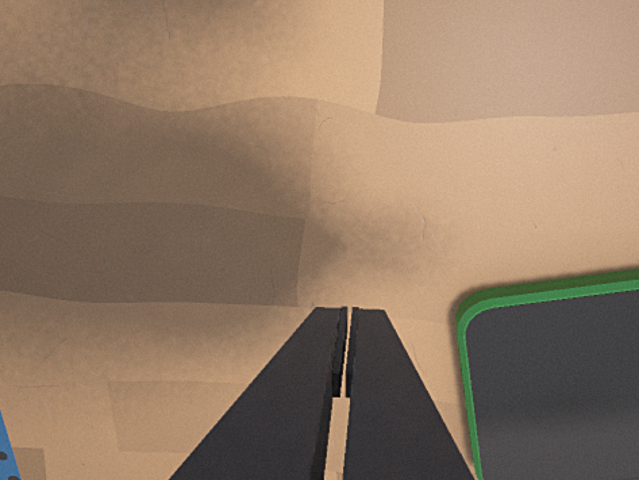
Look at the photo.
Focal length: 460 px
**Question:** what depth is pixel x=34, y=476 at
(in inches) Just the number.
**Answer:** 7.3

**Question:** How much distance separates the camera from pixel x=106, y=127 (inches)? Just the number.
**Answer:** 4.8

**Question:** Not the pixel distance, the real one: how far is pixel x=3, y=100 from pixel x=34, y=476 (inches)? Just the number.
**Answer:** 5.3

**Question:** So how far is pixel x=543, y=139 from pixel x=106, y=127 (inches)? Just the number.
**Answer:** 4.4

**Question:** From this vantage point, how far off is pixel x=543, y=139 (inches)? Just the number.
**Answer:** 4.2

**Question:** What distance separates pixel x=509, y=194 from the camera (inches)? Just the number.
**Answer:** 4.5

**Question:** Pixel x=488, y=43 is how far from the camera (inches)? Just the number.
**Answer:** 3.9

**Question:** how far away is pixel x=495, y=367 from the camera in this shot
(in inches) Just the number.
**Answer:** 5.1

